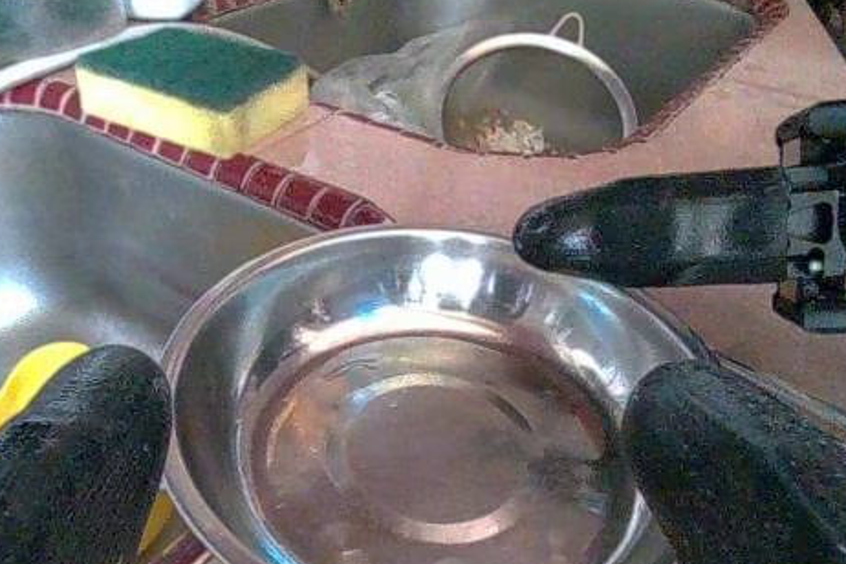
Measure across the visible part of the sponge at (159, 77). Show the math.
Real span ~ 10.7 cm
Endpoints: (83, 56), (295, 116)
Span in pixels = sqrt((295 - 83)**2 + (116 - 56)**2) = 220 px
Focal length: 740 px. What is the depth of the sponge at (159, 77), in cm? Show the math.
Depth = focal length * real span / span in pixels = 740 * 10.7 / 220 = 36.0 cm
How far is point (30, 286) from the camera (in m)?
0.448
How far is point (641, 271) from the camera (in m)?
0.205
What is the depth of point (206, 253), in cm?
37.1
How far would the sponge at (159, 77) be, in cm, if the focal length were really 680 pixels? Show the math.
Depth = focal length * real span / span in pixels = 680 * 10.7 / 220 = 33.1 cm
